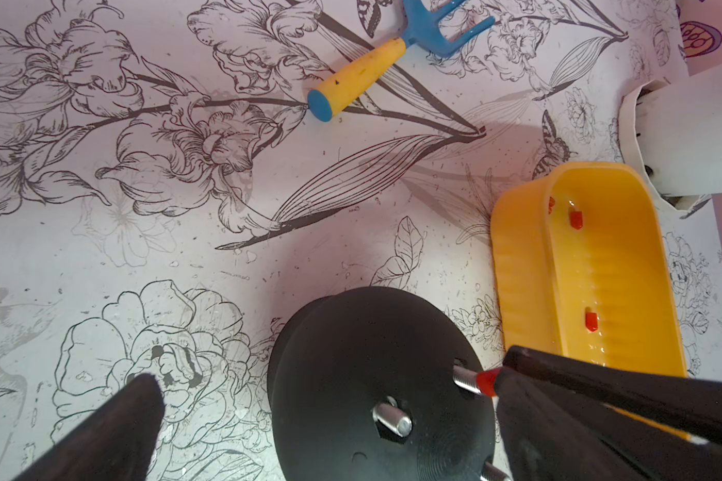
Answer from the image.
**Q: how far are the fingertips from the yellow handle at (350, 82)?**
21.4 centimeters

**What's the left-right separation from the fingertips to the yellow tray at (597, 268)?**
28.6 centimeters to the right

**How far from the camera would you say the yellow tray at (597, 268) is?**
37.2 centimeters

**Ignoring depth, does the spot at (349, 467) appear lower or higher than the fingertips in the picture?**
lower

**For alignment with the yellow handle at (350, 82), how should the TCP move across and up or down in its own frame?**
1.4 centimeters to the right, then 4.4 centimeters up

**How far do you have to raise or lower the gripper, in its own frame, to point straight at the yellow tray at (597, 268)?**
14.2 centimeters down

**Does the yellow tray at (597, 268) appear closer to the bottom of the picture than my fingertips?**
no

